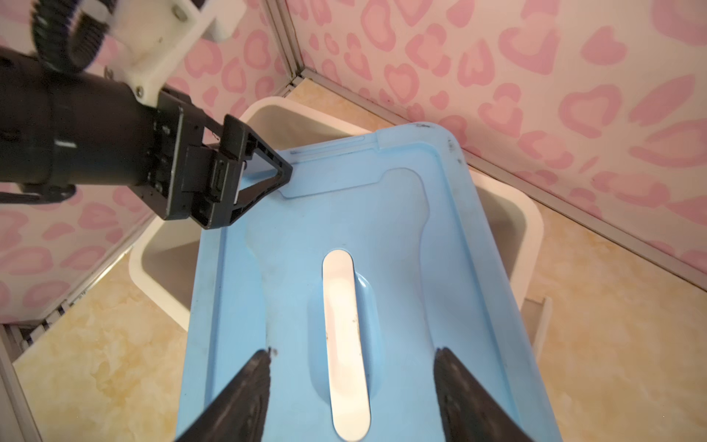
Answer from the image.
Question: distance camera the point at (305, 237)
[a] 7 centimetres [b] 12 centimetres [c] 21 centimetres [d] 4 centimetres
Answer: [c]

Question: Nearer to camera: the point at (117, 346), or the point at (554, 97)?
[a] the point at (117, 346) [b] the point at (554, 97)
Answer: [b]

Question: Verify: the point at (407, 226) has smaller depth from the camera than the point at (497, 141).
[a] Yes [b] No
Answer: [a]

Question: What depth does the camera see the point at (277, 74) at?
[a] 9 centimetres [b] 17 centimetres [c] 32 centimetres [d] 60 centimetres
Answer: [d]

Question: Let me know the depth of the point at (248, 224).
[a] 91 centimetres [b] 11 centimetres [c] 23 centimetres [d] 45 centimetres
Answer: [c]

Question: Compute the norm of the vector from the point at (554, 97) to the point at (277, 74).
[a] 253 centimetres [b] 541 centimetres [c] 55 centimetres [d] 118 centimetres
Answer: [c]

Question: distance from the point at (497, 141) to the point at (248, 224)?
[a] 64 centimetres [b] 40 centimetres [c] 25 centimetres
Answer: [b]

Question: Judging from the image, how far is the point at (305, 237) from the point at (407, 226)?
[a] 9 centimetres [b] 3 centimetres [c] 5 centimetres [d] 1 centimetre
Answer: [a]

